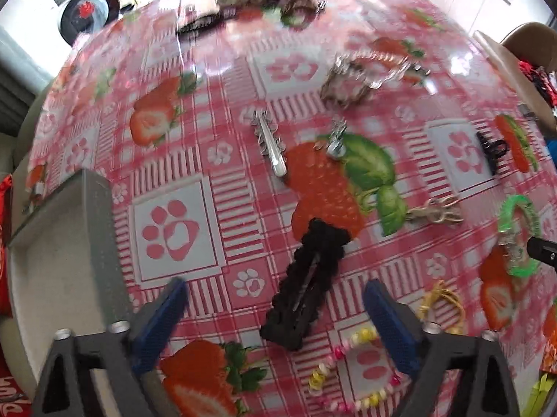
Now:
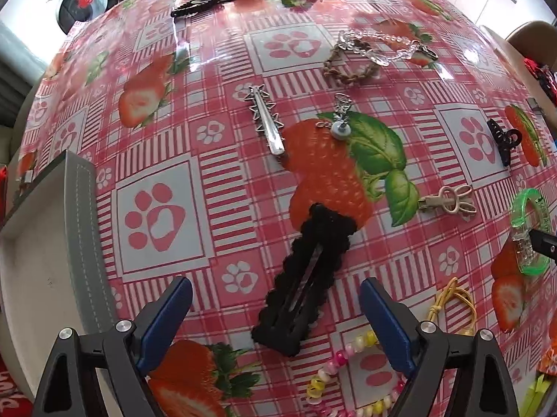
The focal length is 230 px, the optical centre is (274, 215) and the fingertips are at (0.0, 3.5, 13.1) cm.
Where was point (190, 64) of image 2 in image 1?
[197, 86]
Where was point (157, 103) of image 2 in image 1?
[168, 124]
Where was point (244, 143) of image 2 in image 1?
[250, 164]
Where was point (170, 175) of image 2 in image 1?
[184, 193]
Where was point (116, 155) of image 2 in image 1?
[131, 172]
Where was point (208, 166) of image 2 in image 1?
[219, 185]
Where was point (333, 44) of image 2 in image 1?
[330, 66]
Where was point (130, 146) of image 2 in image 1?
[144, 165]
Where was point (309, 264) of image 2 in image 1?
[309, 271]
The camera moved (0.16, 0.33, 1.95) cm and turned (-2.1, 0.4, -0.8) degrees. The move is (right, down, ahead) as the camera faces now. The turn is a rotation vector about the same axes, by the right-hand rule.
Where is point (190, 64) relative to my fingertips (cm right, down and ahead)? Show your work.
Same point in image 1: (197, 86)
Lens distortion: too large to triangulate
Depth by eye ≈ 16.2 cm
Right of the camera ≈ -7.5 cm
Down from the camera ≈ -13.5 cm
From the fingertips = (right, down, depth) − fingertips = (-7.5, -13.5, 16.2) − (0.0, 3.5, 13.1) = (-7.5, -17.0, 3.1) cm
Would closing now pinch that exact spot? no
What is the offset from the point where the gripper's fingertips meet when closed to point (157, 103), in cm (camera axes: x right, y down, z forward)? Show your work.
Same point in image 1: (168, 124)
Lens distortion: too large to triangulate
Depth by eye ≈ 15.6 cm
Right of the camera ≈ -9.7 cm
Down from the camera ≈ -9.3 cm
From the fingertips = (right, down, depth) − fingertips = (-9.7, -9.3, 15.6) − (0.0, 3.5, 13.1) = (-9.7, -12.8, 2.5) cm
Would closing now pinch that exact spot? no
